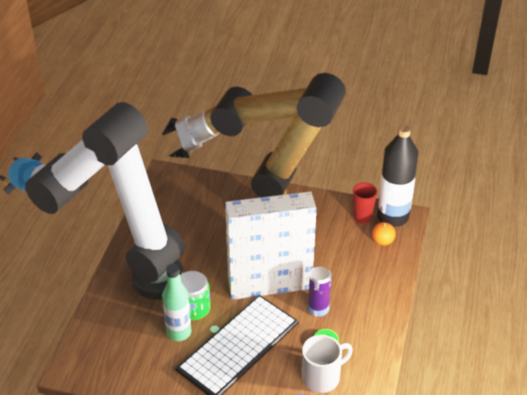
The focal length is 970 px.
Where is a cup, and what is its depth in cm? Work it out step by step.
Location: (364, 202)
Edge pixels: (365, 183), (365, 222)
Size in pixels = 222 - 183 = 39 px
Actual size ≈ 10.8 cm
Distance = focal length * actual size / size in pixels = 970 * 10.8 / 39 = 268.6 cm
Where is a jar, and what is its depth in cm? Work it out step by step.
Location: (197, 293)
Edge pixels: (191, 271), (203, 316)
Size in pixels = sqrt((203 - 191)^2 + (316 - 271)^2) = 47 px
Actual size ≈ 11.5 cm
Distance = focal length * actual size / size in pixels = 970 * 11.5 / 47 = 237.3 cm
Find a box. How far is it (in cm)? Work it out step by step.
Location: (270, 244)
Edge pixels: (227, 250), (313, 240)
Size in pixels = sqrt((313 - 227)^2 + (250 - 240)^2) = 87 px
Actual size ≈ 21.2 cm
Distance = focal length * actual size / size in pixels = 970 * 21.2 / 87 = 236.4 cm
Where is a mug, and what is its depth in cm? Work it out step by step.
Location: (322, 355)
Edge pixels: (311, 390), (331, 338)
Size in pixels = sqrt((331 - 311)^2 + (390 - 338)^2) = 56 px
Actual size ≈ 13.0 cm
Distance = focal length * actual size / size in pixels = 970 * 13.0 / 56 = 225.2 cm
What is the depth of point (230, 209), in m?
2.27
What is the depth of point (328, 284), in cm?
233.6
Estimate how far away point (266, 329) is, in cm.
235.9
